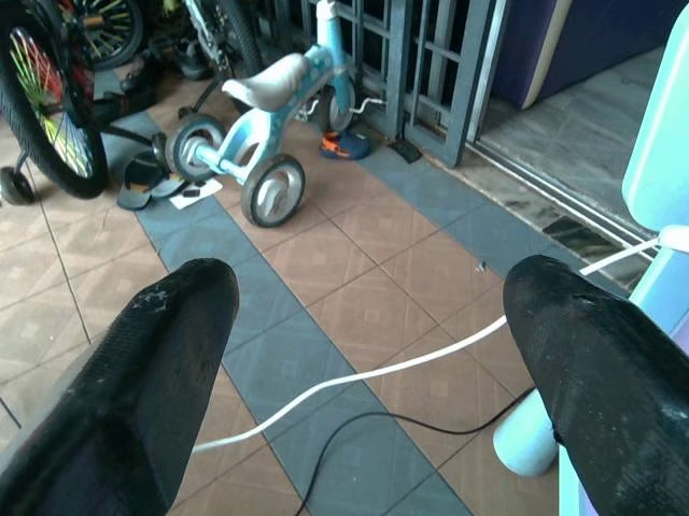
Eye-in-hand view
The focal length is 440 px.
Please report the distance between the lens and point [259, 474]. No need to be exact. Don't use digits. Twenty-eight inches
Please report the distance between the lens and point [420, 457]. No need to be exact. Don't use digits. Twenty-nine inches
Please report the distance between the lens and point [78, 295]. No need to be exact. Don't use digits. Thirty-eight inches
Please report the distance between the lens and point [422, 398]. No need to be exact. Don't use digits. Thirty-two inches
Please report the distance between the lens and point [296, 269]. No need to be exact. Don't use digits. Forty inches
Please report the distance between the lens and point [312, 481]. No need to be exact. Don't use digits. Twenty-eight inches
Is point [666, 67] more than 6 inches from where the picture was taken? Yes
